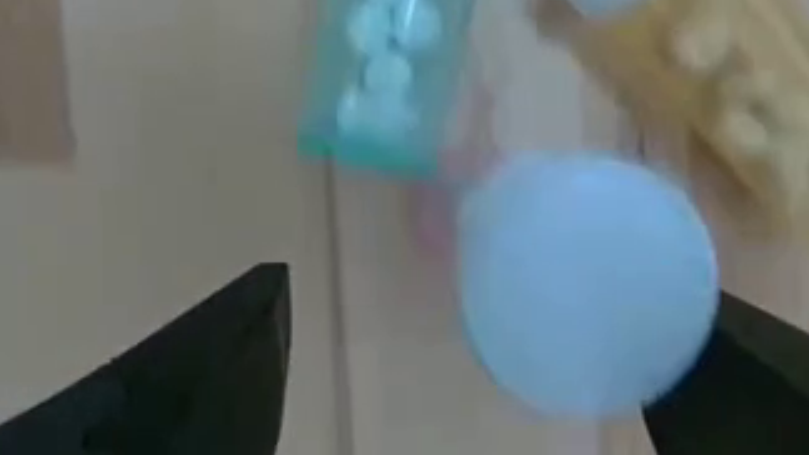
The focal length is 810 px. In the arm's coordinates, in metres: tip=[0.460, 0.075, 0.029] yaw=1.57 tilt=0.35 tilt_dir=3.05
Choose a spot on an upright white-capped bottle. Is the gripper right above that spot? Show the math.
Upright white-capped bottle: pixel (583, 281)
Spot straight below the gripper: (462, 295)
Error right in the picture ≈ 0.007 m
Error up in the picture ≈ 0.006 m
Picture right, in the arm's axes = (cos(yaw), sin(yaw)) = (cos(1.57), sin(1.57)) = (0.001, 1.000)
Picture up, in the arm's axes = (-sin(yaw), cos(yaw)) = (-1.000, 0.001)
Move = error right · picture right + error up · picture up = 0.007 · (0.001, 1.000) + 0.006 · (-1.000, 0.001) = (-0.006, 0.007) m
Target = tip + move = (0.460, 0.075) + (-0.006, 0.007) = (0.454, 0.082) m
Distance to move = √((-0.006)² + 0.007²) = 0.009 m
Lined up (within 0.02 m)? 0.009 < 0.02, so yes
